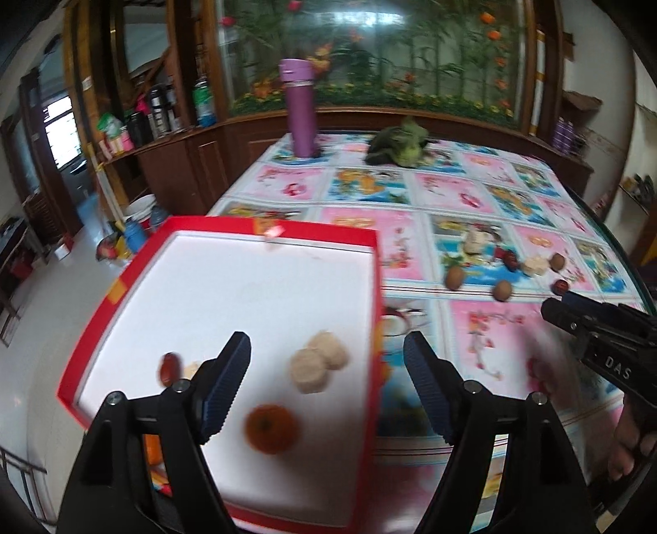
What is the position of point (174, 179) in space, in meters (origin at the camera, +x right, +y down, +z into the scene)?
(-0.914, -0.550, 1.253)

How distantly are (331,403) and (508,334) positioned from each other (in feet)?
0.555

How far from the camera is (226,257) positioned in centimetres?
25.9

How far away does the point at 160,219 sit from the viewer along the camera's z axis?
1278 mm

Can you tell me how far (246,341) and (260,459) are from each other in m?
0.090

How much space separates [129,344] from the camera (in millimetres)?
176

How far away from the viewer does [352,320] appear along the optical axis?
0.675 feet

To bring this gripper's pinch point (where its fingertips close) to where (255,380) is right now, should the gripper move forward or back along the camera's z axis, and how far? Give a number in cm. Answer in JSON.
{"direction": "forward", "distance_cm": 3.5}

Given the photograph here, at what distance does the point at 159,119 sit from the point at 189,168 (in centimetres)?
50.6

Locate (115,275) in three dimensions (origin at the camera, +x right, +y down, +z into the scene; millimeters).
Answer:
(-1530, 29, 1361)

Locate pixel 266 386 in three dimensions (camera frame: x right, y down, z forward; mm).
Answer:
(-42, 82, 162)

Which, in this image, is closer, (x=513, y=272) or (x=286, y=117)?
(x=513, y=272)

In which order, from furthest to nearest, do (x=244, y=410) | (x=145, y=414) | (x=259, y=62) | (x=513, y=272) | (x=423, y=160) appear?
(x=259, y=62) → (x=423, y=160) → (x=513, y=272) → (x=244, y=410) → (x=145, y=414)

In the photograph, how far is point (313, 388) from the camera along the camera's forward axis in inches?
5.89

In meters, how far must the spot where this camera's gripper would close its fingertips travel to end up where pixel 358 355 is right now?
0.064

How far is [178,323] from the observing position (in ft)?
0.648

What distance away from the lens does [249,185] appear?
39.2 centimetres

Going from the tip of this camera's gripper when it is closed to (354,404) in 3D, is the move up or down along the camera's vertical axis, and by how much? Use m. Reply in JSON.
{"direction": "down", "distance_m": 0.055}

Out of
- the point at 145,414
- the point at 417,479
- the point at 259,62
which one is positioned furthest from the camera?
the point at 259,62

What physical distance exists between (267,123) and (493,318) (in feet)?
4.417

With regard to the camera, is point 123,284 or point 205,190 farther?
point 205,190

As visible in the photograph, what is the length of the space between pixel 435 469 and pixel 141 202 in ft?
6.556

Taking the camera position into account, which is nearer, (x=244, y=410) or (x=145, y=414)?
(x=145, y=414)

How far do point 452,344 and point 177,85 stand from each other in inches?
65.13

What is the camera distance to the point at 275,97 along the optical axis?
109.5 cm

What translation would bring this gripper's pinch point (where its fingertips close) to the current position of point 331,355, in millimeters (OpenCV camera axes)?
(4, 20, 29)

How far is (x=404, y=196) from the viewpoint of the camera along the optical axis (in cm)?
35.5
